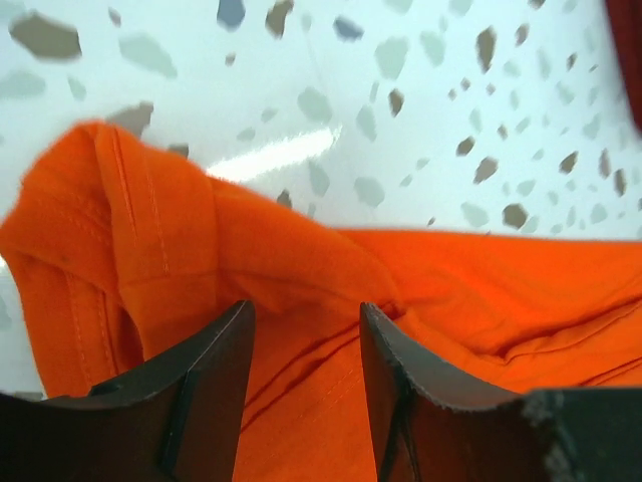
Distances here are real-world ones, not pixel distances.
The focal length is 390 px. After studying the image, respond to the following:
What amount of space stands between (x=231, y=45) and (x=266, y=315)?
0.12 m

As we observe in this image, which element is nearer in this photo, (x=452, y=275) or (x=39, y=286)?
(x=39, y=286)

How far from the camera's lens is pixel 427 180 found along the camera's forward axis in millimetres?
217

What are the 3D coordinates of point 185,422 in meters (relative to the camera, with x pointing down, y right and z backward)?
(0.033, -0.026, -0.072)

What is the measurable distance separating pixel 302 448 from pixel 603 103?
0.990 ft

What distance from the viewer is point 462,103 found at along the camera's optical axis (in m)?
0.22

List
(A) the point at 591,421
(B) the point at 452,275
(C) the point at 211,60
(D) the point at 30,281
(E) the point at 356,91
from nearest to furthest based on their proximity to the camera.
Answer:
(A) the point at 591,421
(D) the point at 30,281
(C) the point at 211,60
(E) the point at 356,91
(B) the point at 452,275

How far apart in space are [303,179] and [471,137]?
109 millimetres

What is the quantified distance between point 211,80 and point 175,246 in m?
0.07

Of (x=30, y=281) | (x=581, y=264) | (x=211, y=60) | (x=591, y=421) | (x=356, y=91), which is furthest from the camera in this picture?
(x=581, y=264)

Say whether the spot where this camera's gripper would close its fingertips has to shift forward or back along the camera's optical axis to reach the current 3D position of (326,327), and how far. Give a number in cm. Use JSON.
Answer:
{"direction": "forward", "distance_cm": 3.7}

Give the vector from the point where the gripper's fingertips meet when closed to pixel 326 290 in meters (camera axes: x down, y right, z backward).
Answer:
(-0.004, 0.008, -0.027)

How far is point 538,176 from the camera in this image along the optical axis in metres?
0.25

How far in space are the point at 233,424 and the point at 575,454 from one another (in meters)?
0.10

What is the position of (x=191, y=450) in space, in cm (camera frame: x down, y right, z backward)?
(4.0, -2.7, -7.6)

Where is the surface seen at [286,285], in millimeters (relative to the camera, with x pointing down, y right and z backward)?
(18, -18, -168)

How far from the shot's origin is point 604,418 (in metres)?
0.03

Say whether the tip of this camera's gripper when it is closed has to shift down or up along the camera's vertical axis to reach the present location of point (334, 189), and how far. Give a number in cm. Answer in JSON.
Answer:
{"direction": "up", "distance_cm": 5.2}

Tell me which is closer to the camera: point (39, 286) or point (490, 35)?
point (39, 286)

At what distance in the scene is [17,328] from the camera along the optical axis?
0.474ft

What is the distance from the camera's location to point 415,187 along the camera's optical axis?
0.21 m

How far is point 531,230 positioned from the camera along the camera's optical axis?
0.25m

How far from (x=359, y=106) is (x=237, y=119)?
6.3 cm

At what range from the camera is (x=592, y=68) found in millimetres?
269

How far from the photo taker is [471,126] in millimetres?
228

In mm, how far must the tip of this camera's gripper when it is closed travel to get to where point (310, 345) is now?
45

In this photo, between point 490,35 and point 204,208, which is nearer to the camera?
point 204,208
